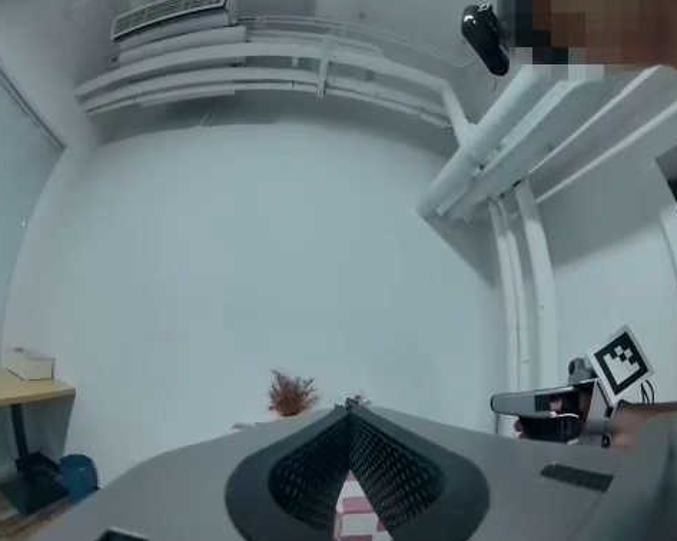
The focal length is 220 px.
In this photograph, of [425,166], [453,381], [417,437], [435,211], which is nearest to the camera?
[417,437]

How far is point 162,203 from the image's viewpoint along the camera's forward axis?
1.134 meters

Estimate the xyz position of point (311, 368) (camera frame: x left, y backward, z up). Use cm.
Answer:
(13.3, -95.2, -46.2)

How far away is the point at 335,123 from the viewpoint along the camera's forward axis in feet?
5.024

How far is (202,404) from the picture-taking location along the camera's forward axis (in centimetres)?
82.5

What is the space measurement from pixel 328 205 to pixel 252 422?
1224mm

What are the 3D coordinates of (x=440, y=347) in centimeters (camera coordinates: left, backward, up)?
(-56.6, -107.7, -41.5)

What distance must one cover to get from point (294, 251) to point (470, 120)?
1.528 metres

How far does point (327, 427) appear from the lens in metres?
0.076

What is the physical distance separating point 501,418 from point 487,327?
0.596 meters

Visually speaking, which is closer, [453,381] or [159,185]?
[453,381]

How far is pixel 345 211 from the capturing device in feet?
4.164

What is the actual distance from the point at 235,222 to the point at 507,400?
1.303 meters

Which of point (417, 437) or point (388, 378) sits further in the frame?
point (388, 378)

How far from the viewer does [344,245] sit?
3.912 feet

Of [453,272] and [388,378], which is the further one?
[453,272]

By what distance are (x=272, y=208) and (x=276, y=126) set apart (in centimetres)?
73.9

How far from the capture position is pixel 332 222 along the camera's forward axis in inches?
48.42

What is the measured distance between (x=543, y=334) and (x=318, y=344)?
3.330 ft

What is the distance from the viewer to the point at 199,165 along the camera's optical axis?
125.5 centimetres

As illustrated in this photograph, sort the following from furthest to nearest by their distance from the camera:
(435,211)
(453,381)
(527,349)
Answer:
(435,211) → (453,381) → (527,349)

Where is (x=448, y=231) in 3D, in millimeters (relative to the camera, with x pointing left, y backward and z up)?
(-724, -1347, 277)

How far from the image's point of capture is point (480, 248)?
1348mm
